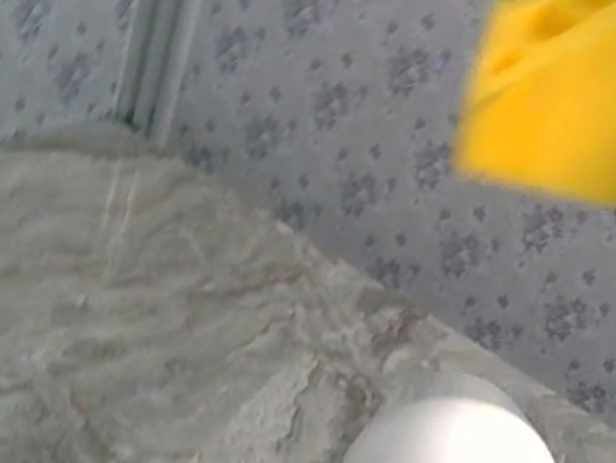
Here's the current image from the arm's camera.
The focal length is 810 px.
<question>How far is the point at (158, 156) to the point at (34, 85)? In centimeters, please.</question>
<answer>I get 12.0 cm.</answer>
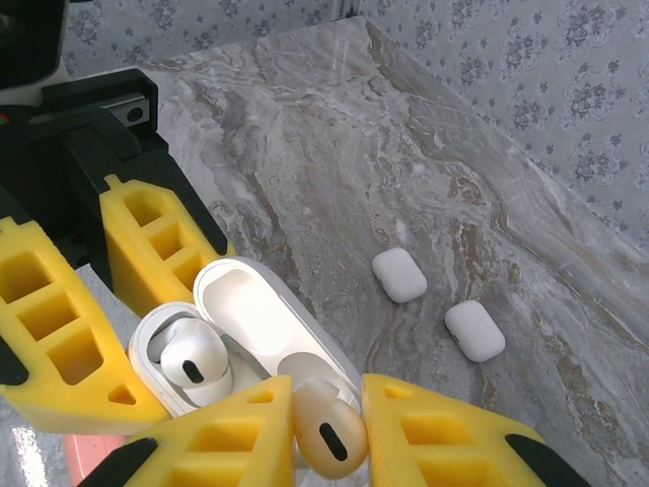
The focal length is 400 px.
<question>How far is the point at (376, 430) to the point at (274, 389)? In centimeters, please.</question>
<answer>I get 2.5 cm.</answer>
